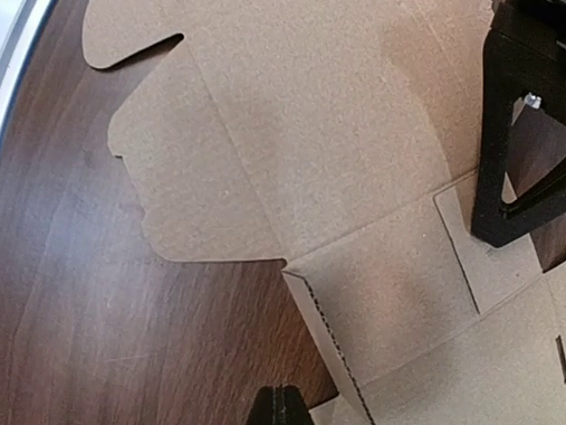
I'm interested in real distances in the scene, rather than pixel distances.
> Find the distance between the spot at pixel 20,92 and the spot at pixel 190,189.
About 10.4 cm apart.
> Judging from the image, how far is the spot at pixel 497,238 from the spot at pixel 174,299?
Somewhere around 13.4 cm.
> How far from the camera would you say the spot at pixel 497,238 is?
Estimated at 13.7 cm.
